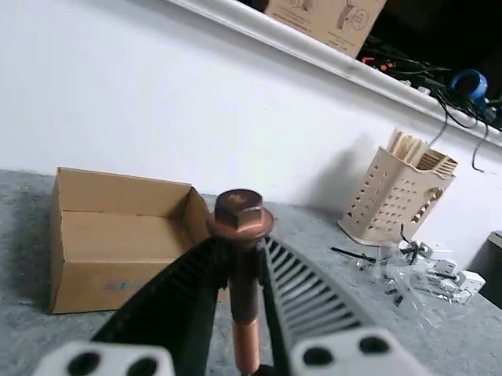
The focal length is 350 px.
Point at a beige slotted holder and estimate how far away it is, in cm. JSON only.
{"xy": [396, 193], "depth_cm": 57.8}
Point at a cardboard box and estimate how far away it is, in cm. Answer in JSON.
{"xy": [340, 23], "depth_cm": 52.2}
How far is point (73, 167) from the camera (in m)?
0.447
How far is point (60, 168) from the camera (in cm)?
35.8
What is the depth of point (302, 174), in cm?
63.0
